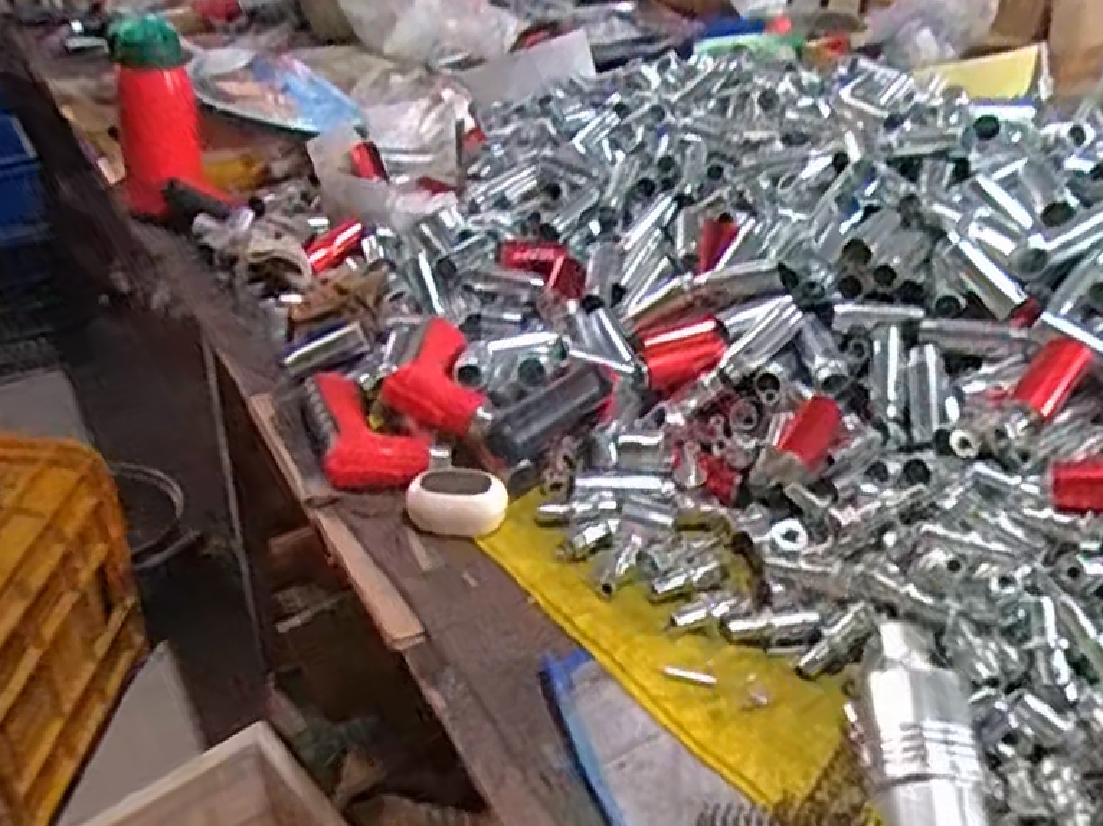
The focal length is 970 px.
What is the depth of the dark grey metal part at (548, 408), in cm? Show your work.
Edges: (489, 451), (610, 381)
Actual size ≈ 9.6 cm
Apparent size = √((610 - 489)² + (451 - 381)²) = 140 px
Distance = focal length · actual size / apparent size = 970 · 9.6 / 140 = 66.5 cm
